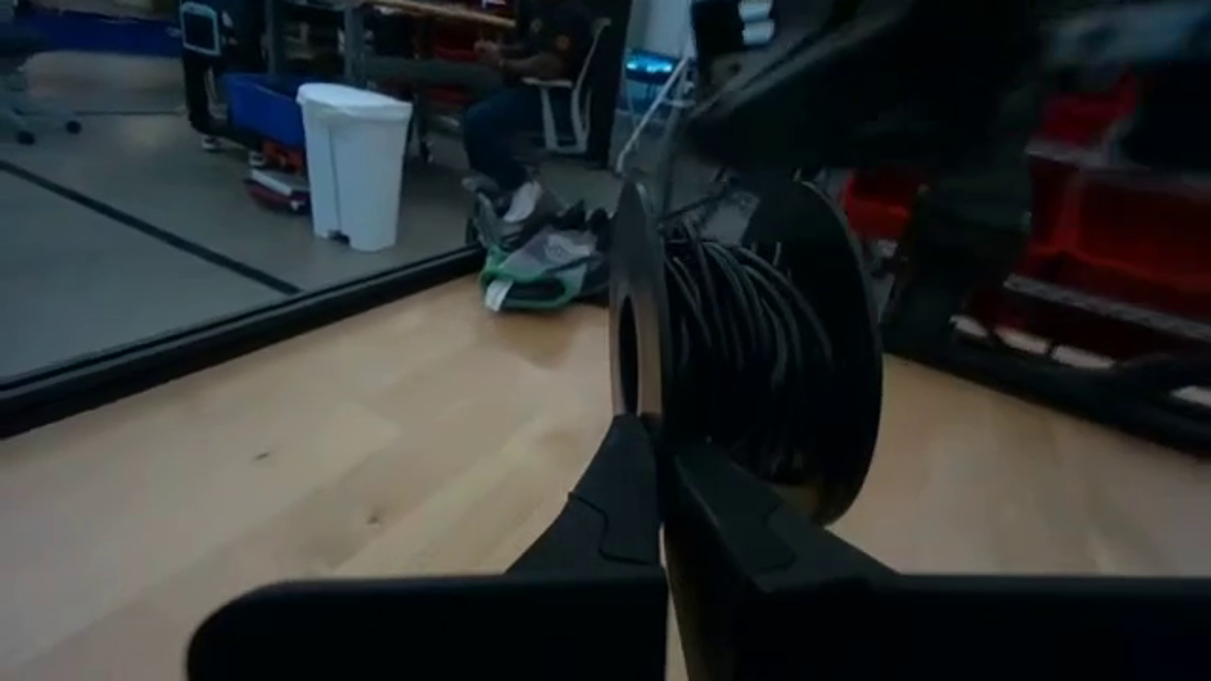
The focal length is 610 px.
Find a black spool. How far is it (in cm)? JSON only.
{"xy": [746, 358], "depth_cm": 11.2}
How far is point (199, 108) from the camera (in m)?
3.560
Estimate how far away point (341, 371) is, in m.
0.369
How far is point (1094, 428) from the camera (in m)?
0.467
